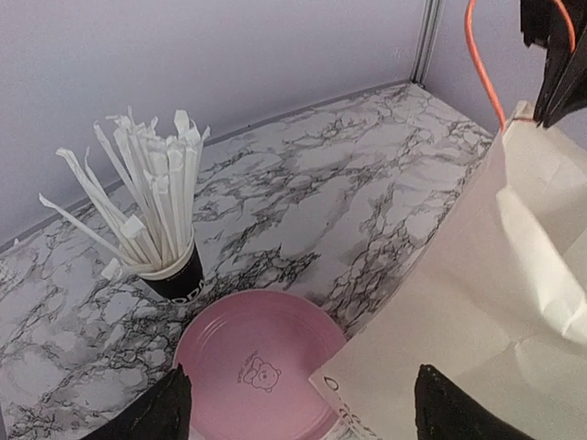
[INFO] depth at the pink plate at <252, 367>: 32.7 centimetres
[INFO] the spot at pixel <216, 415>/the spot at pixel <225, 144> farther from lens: The spot at pixel <225, 144>
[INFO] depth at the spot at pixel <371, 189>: 50.7 centimetres
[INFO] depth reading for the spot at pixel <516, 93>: 58.9 centimetres
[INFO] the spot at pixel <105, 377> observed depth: 30.9 centimetres
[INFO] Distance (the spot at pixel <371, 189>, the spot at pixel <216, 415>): 40.7 centimetres
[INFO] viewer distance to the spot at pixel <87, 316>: 35.7 centimetres
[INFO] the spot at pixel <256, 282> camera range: 40.1 centimetres
